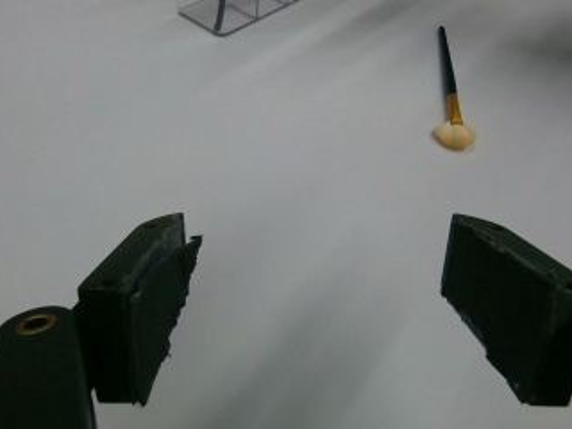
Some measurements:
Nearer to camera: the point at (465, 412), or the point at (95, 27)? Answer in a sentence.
The closer one is the point at (465, 412).
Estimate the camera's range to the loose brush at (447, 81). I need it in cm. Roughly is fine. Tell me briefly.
Roughly 31 centimetres from the viewpoint.
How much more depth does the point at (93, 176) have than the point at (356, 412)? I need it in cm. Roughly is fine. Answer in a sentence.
The point at (93, 176) is farther by 6 centimetres.
